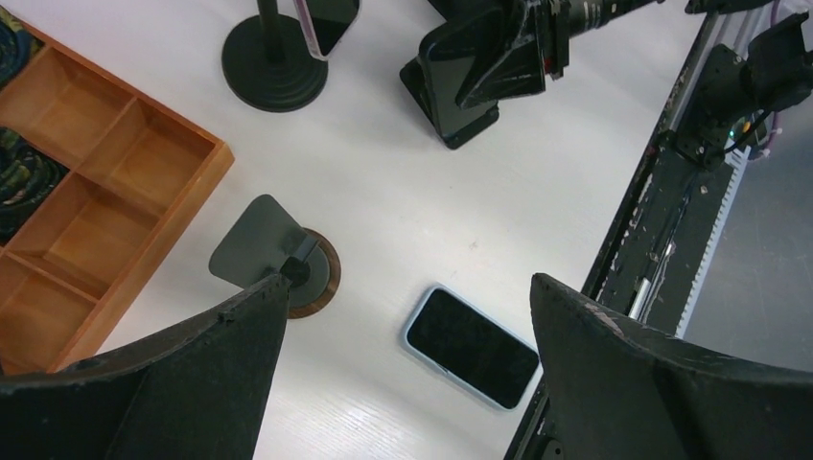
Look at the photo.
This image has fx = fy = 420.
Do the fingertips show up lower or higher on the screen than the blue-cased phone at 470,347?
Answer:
higher
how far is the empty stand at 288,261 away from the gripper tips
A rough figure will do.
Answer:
approx. 24 centimetres
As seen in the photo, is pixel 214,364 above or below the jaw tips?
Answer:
below
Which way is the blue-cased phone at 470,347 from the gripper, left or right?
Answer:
right
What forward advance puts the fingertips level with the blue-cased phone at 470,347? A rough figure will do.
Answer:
approx. 10 centimetres
